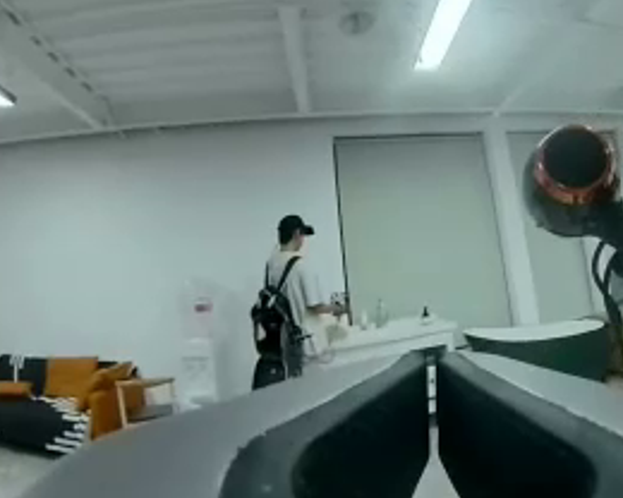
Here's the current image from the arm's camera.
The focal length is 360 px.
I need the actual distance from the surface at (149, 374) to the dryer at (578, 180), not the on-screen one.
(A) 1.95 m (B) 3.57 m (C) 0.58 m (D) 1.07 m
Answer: (B)
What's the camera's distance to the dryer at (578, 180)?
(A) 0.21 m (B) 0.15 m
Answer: (A)
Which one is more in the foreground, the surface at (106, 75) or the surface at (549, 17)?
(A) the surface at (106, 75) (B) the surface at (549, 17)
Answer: (B)
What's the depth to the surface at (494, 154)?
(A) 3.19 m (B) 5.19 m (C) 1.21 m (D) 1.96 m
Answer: (A)
